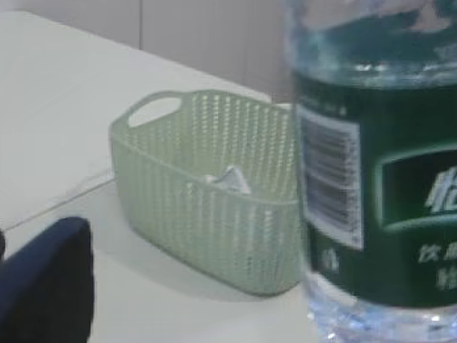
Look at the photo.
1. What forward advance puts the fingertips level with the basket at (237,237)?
12.1 inches
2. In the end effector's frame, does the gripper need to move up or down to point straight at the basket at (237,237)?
down
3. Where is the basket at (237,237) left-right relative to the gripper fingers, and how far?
left by 1.3 inches
